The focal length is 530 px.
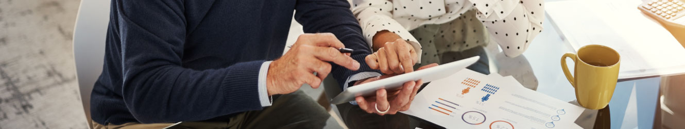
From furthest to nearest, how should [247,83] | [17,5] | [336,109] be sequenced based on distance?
[17,5] > [336,109] > [247,83]

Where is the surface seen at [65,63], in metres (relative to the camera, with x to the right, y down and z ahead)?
(-1.05, 0.00, 2.01)

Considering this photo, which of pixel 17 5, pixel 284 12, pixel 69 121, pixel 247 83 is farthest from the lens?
pixel 69 121

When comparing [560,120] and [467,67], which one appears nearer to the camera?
[560,120]

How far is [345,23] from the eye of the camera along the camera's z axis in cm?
134

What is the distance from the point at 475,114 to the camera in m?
1.04

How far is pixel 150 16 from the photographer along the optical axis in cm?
101

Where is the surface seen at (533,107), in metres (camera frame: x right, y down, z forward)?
(0.38, 0.09, 1.05)

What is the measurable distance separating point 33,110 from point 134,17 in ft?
4.44

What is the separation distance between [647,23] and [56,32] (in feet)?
6.15

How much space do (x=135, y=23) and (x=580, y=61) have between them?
85 cm

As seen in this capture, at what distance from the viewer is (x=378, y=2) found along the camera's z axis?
1387mm

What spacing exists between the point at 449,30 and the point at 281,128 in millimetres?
500

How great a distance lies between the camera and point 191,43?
1.23 metres

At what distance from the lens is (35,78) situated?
1.98 metres

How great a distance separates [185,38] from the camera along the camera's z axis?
116 centimetres

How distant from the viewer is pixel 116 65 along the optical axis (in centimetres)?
115

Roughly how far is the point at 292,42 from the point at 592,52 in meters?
1.15

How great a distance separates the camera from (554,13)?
1382 millimetres

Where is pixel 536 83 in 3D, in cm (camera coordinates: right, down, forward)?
(43, 4, 116)

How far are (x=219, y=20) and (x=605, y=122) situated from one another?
2.78 feet

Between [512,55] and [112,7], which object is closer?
[112,7]
